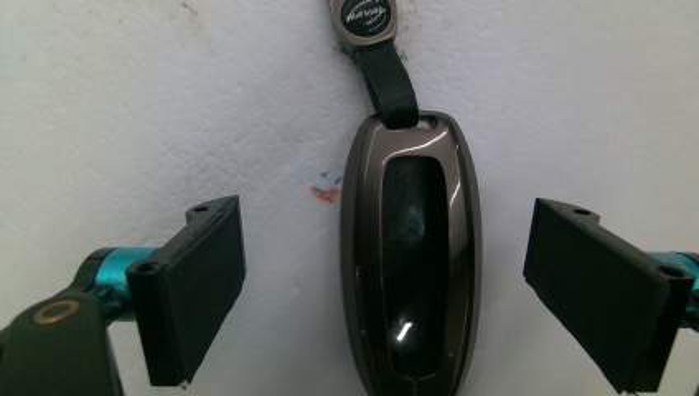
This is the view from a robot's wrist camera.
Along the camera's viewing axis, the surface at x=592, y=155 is 0.118 m out.
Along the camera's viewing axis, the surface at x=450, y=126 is 0.106 m out.
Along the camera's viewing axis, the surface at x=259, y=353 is 0.118 m out.
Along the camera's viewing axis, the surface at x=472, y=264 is 0.100 m out.
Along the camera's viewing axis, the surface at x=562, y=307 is 0.081 m out.
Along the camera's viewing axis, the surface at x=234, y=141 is 0.121 m out.
